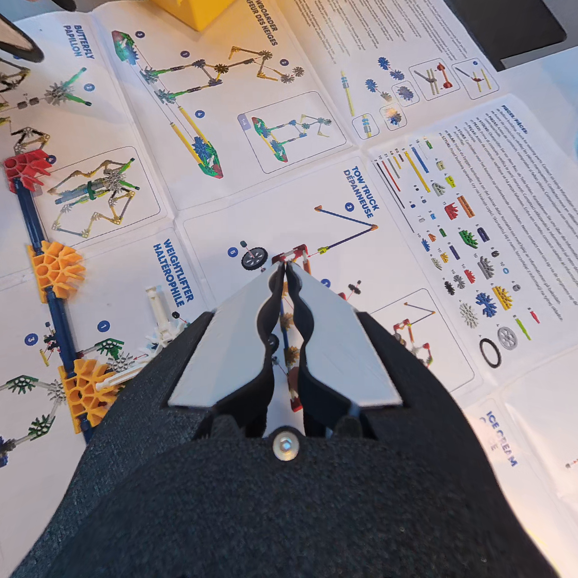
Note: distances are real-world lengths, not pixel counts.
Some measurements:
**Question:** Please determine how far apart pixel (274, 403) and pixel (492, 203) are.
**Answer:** 21 cm.

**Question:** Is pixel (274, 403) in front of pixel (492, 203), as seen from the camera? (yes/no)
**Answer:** Yes.

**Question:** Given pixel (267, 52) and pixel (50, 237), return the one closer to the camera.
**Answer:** Pixel (50, 237).

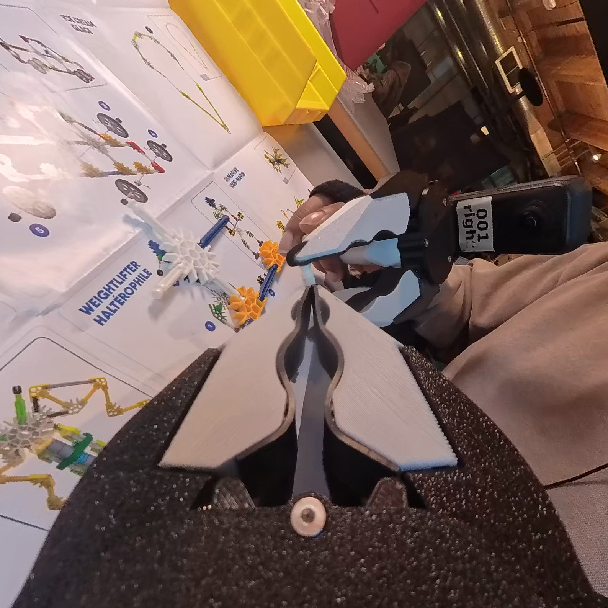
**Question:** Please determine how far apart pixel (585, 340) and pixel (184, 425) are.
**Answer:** 31 cm.

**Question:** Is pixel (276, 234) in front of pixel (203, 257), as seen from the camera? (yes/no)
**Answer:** No.

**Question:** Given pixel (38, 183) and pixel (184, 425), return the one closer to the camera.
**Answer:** Pixel (184, 425).

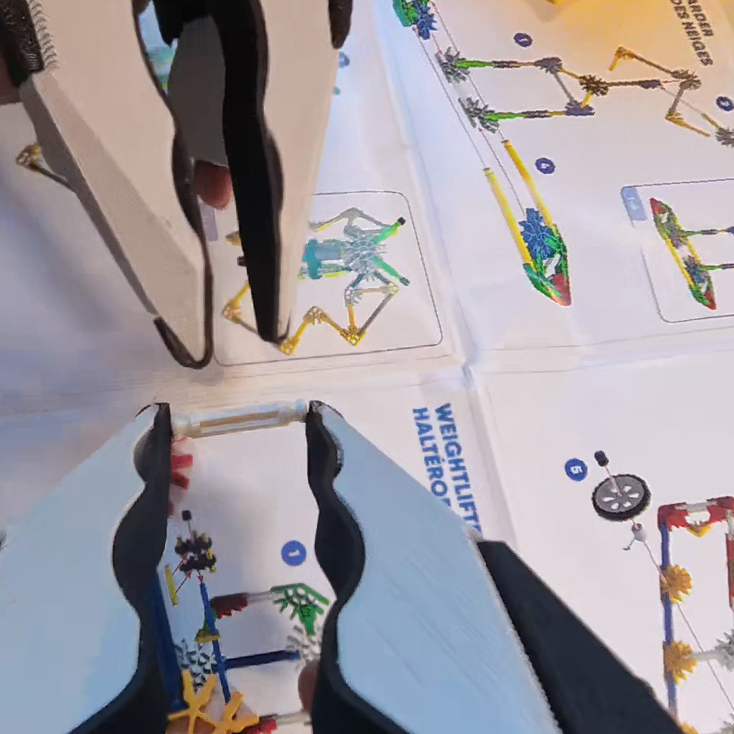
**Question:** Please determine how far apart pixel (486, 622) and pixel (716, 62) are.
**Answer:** 27 cm.

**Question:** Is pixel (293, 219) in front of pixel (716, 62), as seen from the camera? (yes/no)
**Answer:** Yes.

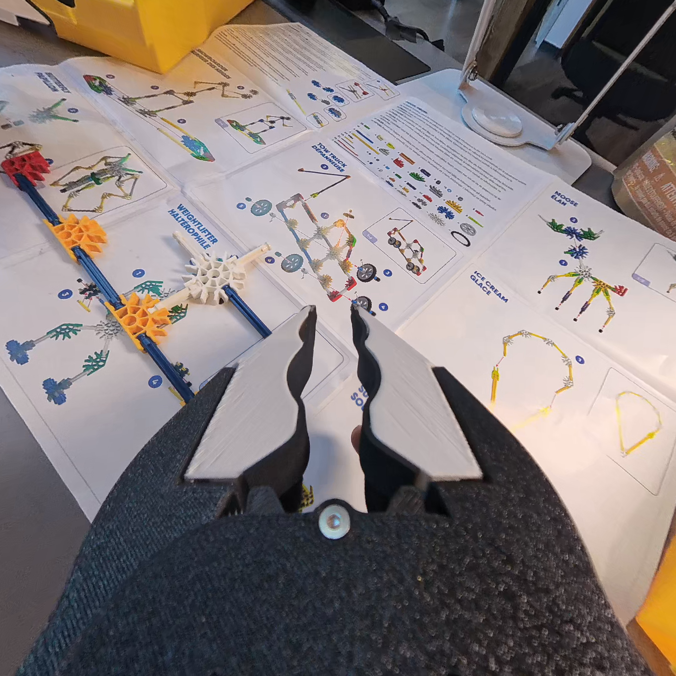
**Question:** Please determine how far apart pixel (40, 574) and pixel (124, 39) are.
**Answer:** 38 cm.

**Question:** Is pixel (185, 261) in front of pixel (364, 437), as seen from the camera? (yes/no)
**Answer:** No.

